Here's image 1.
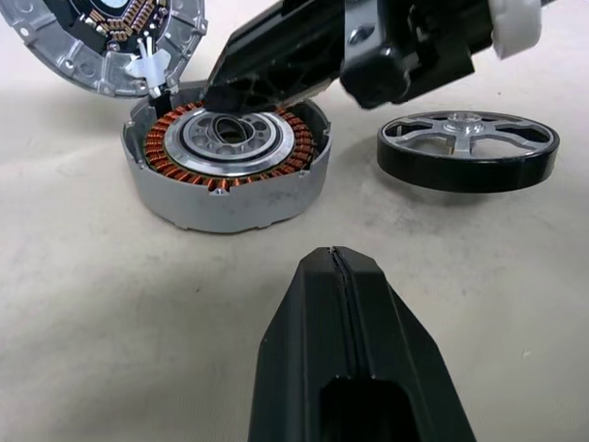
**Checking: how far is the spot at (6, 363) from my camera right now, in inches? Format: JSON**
{"value_in": 4.6}

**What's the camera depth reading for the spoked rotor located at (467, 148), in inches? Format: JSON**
{"value_in": 6.8}

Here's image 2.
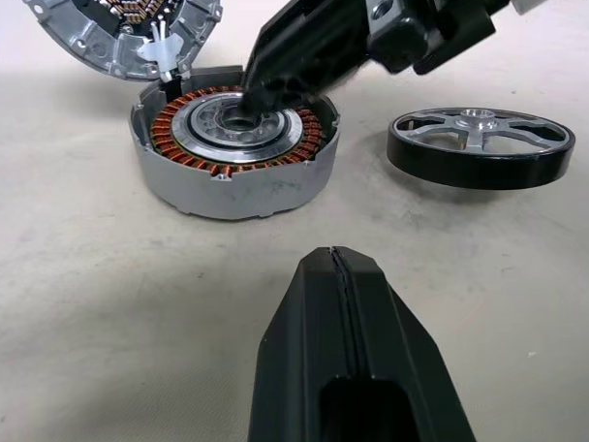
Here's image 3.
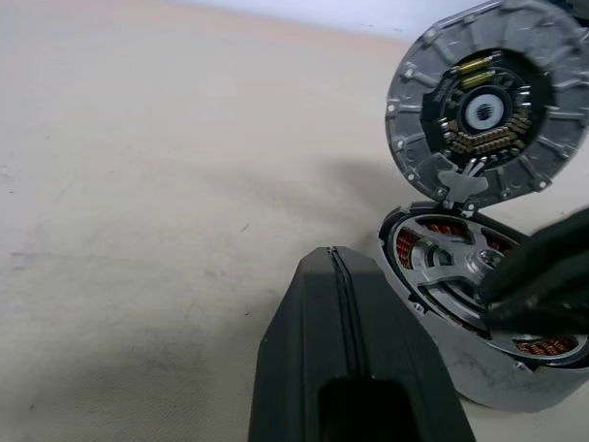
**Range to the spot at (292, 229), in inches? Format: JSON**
{"value_in": 7.5}

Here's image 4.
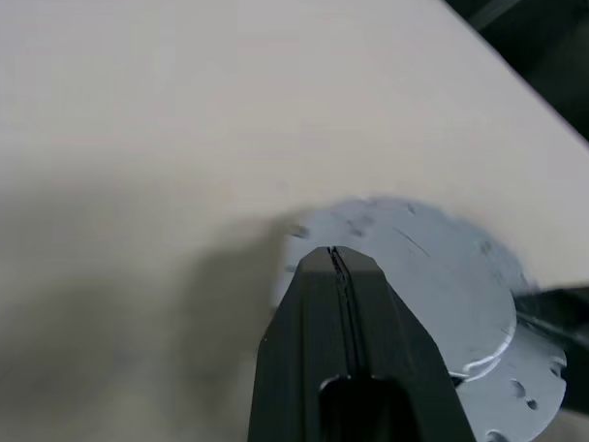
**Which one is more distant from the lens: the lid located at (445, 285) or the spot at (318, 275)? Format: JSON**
{"value": "lid located at (445, 285)"}

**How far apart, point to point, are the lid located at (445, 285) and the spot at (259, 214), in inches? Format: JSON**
{"value_in": 3.3}

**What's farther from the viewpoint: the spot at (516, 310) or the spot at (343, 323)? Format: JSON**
{"value": "spot at (516, 310)"}

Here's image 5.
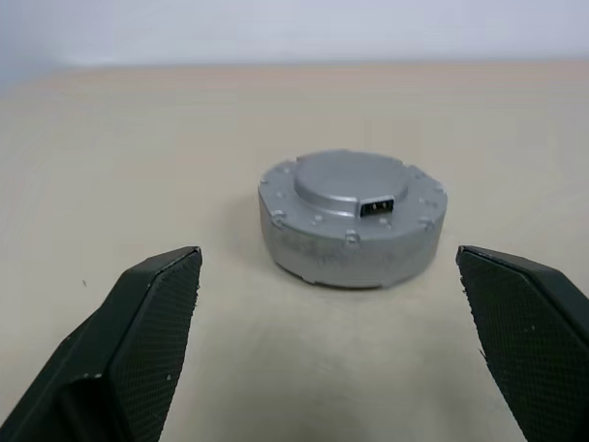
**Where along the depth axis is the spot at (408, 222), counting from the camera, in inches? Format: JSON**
{"value_in": 6.8}

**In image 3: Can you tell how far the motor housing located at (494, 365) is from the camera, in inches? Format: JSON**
{"value_in": 4.5}

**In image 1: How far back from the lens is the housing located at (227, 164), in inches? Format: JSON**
{"value_in": 6.3}

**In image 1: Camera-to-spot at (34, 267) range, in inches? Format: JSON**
{"value_in": 5.7}

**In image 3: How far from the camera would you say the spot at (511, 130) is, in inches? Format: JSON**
{"value_in": 6.2}

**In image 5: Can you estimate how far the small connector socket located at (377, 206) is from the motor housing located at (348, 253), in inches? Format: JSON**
{"value_in": 1.0}

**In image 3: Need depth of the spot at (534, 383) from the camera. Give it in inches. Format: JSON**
{"value_in": 4.5}

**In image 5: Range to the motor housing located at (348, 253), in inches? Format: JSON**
{"value_in": 6.6}

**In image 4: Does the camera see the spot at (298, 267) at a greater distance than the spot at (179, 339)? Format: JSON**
{"value": false}

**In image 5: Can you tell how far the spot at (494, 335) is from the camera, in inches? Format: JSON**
{"value_in": 3.3}

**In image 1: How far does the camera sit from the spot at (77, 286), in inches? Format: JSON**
{"value_in": 5.5}

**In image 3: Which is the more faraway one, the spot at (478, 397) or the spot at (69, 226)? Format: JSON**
{"value": "spot at (69, 226)"}

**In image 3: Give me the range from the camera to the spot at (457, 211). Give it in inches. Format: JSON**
{"value_in": 6.6}

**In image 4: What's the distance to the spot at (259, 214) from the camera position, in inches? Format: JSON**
{"value_in": 6.5}

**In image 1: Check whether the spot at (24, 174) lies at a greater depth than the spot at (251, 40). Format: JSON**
{"value": true}

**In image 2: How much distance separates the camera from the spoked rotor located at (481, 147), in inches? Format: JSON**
{"value_in": 6.6}

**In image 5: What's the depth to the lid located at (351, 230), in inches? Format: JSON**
{"value_in": 6.6}

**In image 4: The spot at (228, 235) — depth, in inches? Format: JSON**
{"value_in": 6.0}

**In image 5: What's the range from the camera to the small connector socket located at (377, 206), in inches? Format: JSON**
{"value_in": 6.9}

